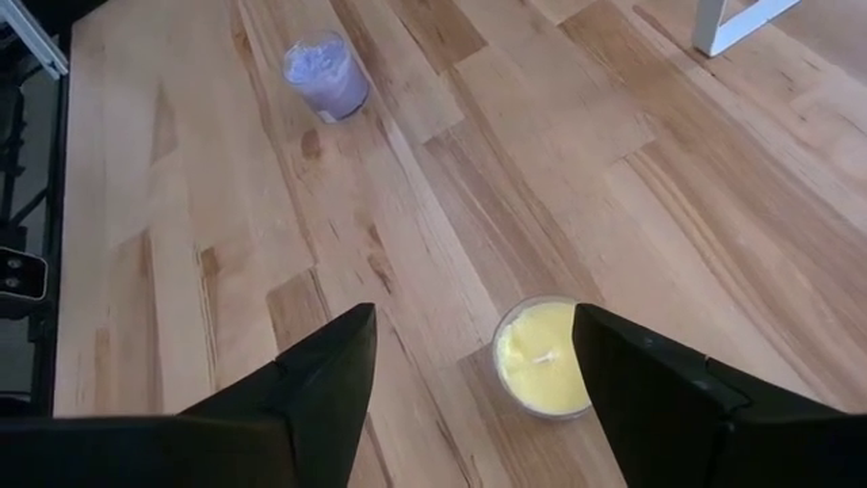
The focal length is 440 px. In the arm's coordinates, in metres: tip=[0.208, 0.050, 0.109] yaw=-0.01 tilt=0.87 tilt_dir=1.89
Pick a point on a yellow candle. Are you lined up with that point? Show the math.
Yellow candle: pixel (534, 351)
Going straight down, the gripper lands at: (546, 375)
Error right in the image ≈ -0.004 m
Error up in the image ≈ 0.011 m
Image right, in the arm's axes = (cos(yaw), sin(yaw)) = (cos(-0.01), sin(-0.01)) = (1.000, -0.010)
Image up, in the arm's axes = (-sin(yaw), cos(yaw)) = (0.010, 1.000)
Move = error right × image right + error up × image up = -0.004 × (1.000, -0.010) + 0.011 × (0.010, 1.000) = (-0.004, 0.011) m
Target = tip + move = (0.208, 0.050) + (-0.004, 0.011) = (0.204, 0.061) m
Distance to move = √((-0.004)² + 0.011²) = 0.012 m
Lined up (within 0.02 m)? 0.012 < 0.02, so yes
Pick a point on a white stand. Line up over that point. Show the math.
White stand: pixel (714, 35)
Going straight down, the gripper lands at: (546, 375)
Error right in the image ≈ 0.110 m
Error up in the image ≈ 0.184 m
Image right, in the arm's axes = (cos(yaw), sin(yaw)) = (cos(-0.01), sin(-0.01)) = (1.000, -0.010)
Image up, in the arm's axes = (-sin(yaw), cos(yaw)) = (0.010, 1.000)
Move = error right × image right + error up × image up = 0.110 × (1.000, -0.010) + 0.184 × (0.010, 1.000) = (0.112, 0.183) m
Target = tip + move = (0.208, 0.050) + (0.112, 0.183) = (0.320, 0.233) m
Distance to move = √(0.112² + 0.183²) = 0.215 m
Lined up before moving (within 0.02 m)? 0.215 ≥ 0.02, so no
